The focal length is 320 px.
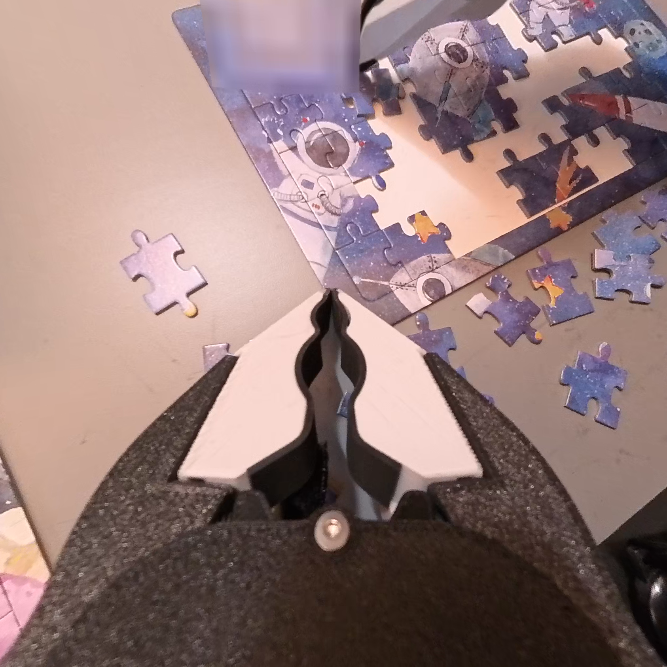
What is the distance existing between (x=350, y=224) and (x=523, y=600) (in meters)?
0.15

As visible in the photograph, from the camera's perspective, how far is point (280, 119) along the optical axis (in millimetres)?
171

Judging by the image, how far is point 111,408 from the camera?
138 millimetres

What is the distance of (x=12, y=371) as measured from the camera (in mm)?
137

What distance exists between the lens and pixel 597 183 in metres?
0.18

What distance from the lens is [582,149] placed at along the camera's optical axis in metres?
0.19

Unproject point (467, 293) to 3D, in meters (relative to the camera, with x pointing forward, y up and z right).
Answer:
(0.164, 0.021, 0.069)

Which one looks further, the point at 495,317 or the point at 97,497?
the point at 495,317

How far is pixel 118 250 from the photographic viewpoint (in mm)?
151

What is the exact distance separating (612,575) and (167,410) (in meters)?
0.19

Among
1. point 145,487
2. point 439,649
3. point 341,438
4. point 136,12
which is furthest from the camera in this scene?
point 136,12

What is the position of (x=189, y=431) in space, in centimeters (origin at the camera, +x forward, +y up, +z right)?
(7.3, -2.2, -3.3)

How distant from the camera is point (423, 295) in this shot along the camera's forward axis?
0.16 metres

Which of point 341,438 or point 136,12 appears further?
point 136,12

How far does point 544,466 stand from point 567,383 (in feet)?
0.38

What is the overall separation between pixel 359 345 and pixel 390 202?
10.4 centimetres

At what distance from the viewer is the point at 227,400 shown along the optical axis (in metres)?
0.08

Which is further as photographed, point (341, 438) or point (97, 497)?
point (341, 438)

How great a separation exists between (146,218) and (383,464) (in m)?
0.16

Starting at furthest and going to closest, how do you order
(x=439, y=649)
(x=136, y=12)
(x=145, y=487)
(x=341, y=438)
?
(x=136, y=12) → (x=341, y=438) → (x=145, y=487) → (x=439, y=649)

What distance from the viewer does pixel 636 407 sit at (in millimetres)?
160

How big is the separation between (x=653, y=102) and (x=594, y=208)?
0.315ft

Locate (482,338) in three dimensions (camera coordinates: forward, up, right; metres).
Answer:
(0.160, -0.002, 0.075)
